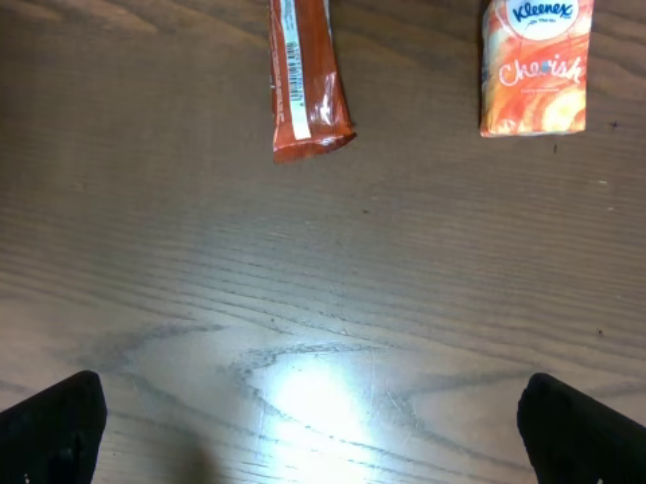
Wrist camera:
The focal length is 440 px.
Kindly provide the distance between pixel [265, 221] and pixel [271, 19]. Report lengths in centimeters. approximately 12.0 centimeters
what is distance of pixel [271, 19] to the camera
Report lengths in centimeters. approximately 25.2 centimeters
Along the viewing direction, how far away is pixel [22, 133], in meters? approximately 0.274 meters
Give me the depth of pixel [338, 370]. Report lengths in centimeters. approximately 30.1 centimeters
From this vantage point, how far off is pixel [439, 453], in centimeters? approximately 31.2 centimeters
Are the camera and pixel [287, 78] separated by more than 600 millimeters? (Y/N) N
